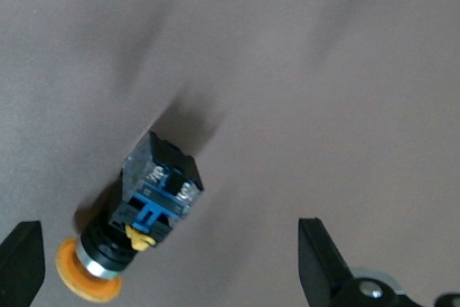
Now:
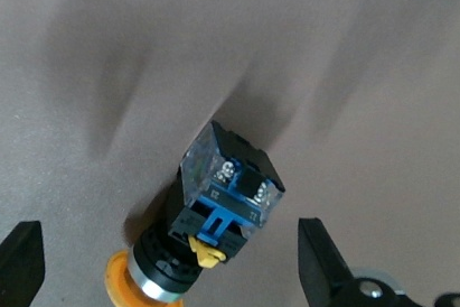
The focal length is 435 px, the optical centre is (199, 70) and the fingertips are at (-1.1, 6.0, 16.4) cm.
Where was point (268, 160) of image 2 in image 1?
[193, 164]
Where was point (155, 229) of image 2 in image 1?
[99, 219]
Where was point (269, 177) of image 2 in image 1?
[191, 179]
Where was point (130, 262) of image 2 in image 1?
[77, 246]
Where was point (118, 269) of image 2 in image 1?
[67, 252]
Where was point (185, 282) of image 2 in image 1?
[122, 262]
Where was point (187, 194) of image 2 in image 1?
[125, 191]
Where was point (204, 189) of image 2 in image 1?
[138, 187]
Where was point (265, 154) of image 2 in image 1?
[192, 158]
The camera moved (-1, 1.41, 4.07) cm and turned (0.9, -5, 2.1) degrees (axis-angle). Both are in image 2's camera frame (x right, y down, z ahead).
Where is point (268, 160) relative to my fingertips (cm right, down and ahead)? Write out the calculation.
Same point in image 1: (193, 164)
Lens distortion: small
Without the rotation = (193, 164) rotated by (-0.9, 5, -2.1) degrees = (235, 171)
Disparity in x = 235 - 268 = -33 px
Pixels from centre = 235 - 199 = 36 px
Depth = (focal length * move right - pixels from centre * move ahead) / disparity = (435 * (-1) - 36 * 4.07) / (-33) = (-435 - 146.52) / (-33) = -581.52 / (-33) = 17.6 cm
Right of the camera = (x - centre x) * depth / focal length = (268 - 199) * 17.6 / 435 = 2.8 cm
Down from the camera = (y - centre y) * depth / focal length = (160 - 70) * 17.6 / 435 = 3.6 cm
Offset = (right, down, depth) - fingertips = (2.8, 3.6, 17.6) - (-1.1, 6.0, 16.4) = (3.9, -2.4, 1.2) cm
Would the fingertips close on that exact spot? no
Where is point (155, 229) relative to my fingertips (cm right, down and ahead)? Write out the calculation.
Same point in image 1: (99, 219)
Lens distortion: small
Without the rotation = (99, 219) rotated by (-0.9, 5, -2.1) degrees = (143, 227)
Disparity in x = 143 - 155 = -12 px
Pixels from centre = 143 - 199 = -56 px
Depth = (focal length * move right - pixels from centre * move ahead) / disparity = (435 * (-1) - (-56) * 4.07) / (-12) = (-435 - (-227.92)) / (-12) = -207.08 / (-12) = 17.3 cm
Right of the camera = (x - centre x) * depth / focal length = (155 - 199) * 17.3 / 435 = -1.7 cm
Down from the camera = (y - centre y) * depth / focal length = (229 - 70) * 17.3 / 435 = 6.3 cm
Offset = (right, down, depth) - fingertips = (-1.7, 6.3, 17.3) - (-1.1, 6.0, 16.4) = (-0.6, 0.3, 0.9) cm
Would the fingertips close on that exact spot? maybe
